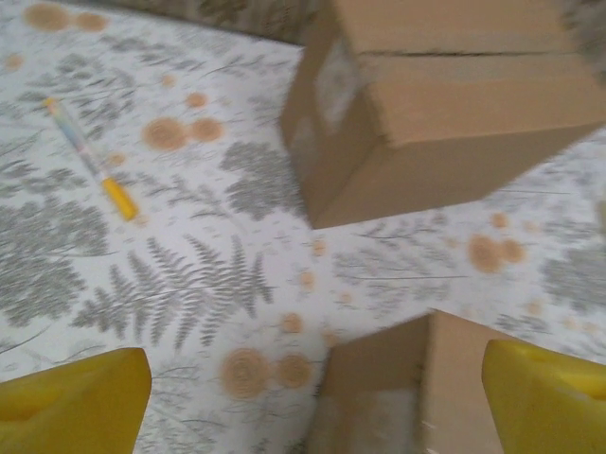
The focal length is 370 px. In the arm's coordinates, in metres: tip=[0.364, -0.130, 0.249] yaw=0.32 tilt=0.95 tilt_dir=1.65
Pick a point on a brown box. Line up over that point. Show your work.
Brown box: pixel (423, 103)
Where the gripper would land: (224, 394)
Error right in the image ≈ 0.100 m
Error up in the image ≈ 0.170 m
Image right, in the arm's axes = (cos(yaw), sin(yaw)) = (cos(0.32), sin(0.32)) = (0.949, 0.315)
Image up, in the arm's axes = (-sin(yaw), cos(yaw)) = (-0.315, 0.949)
Move = error right * image right + error up * image up = 0.100 * (0.949, 0.315) + 0.170 * (-0.315, 0.949) = (0.041, 0.193) m
Target = tip + move = (0.364, -0.130) + (0.041, 0.193) = (0.405, 0.063) m
Length of the move = sqrt(0.041^2 + 0.193^2) = 0.197 m
Already lined up (within 0.02 m)? 0.197 >= 0.02, so no
